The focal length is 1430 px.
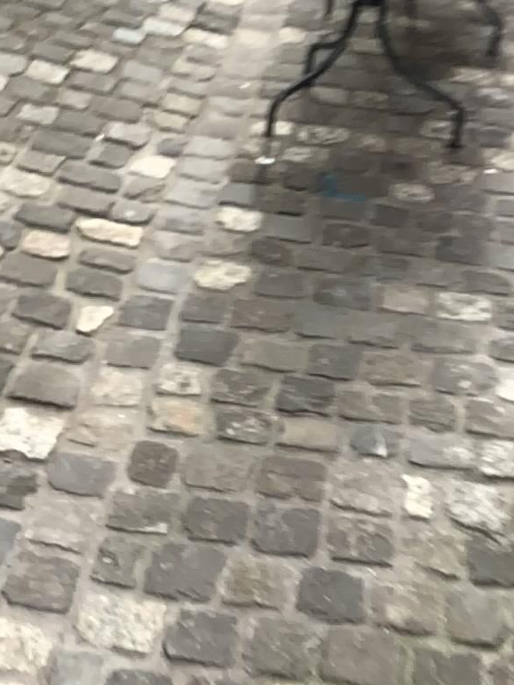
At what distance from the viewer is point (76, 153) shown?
2.87m

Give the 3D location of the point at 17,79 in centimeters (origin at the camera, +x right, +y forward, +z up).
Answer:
(-52, 309, 57)

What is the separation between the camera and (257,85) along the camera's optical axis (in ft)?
10.7

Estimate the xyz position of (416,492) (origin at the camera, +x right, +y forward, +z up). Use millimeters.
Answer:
(237, 2139, -220)

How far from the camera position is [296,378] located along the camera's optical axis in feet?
7.71

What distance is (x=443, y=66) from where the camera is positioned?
3444mm

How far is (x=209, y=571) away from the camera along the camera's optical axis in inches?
78.1

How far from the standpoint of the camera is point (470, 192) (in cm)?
291

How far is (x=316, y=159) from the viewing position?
2.98 meters

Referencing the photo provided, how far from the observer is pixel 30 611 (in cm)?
189

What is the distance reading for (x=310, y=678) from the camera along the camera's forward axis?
183 centimetres

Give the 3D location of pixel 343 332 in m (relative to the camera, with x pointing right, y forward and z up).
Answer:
(0.15, 2.47, 0.02)
